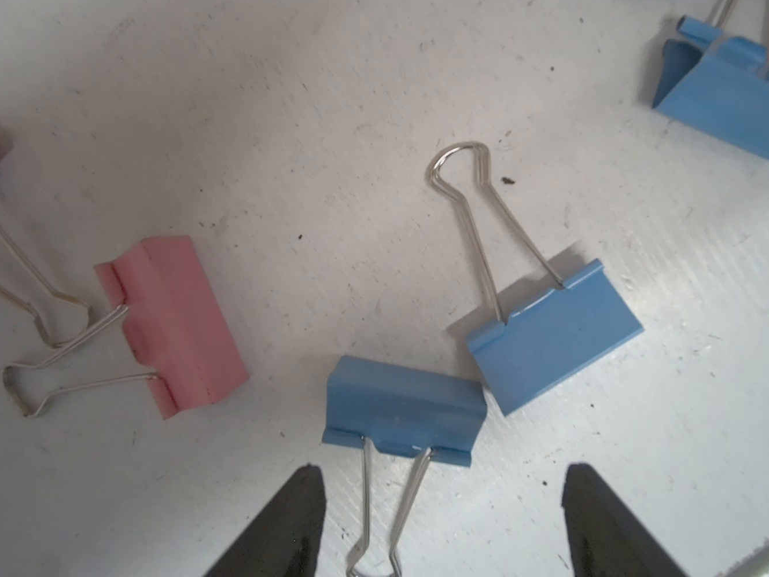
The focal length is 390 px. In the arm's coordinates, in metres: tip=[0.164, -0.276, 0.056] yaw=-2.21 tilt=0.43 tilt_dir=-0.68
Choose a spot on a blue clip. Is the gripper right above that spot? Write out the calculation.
Blue clip: pixel (405, 410)
Going straight down, the gripper lands at: (425, 420)
Error right in the image ≈ -0.006 m
Error up in the image ≈ 0.003 m
Image right, in the arm's axes = (cos(yaw), sin(yaw)) = (cos(-2.21), sin(-2.21)) = (-0.597, -0.803)
Image up, in the arm's axes = (-sin(yaw), cos(yaw)) = (0.803, -0.597)
Move = error right · image right + error up · image up = -0.006 · (-0.597, -0.803) + 0.003 · (0.803, -0.597) = (0.006, 0.003) m
Target = tip + move = (0.164, -0.276) + (0.006, 0.003) = (0.170, -0.273) m
Distance to move = √(0.006² + 0.003²) = 0.007 m
Lined up (within 0.02 m)? 0.007 < 0.02, so yes
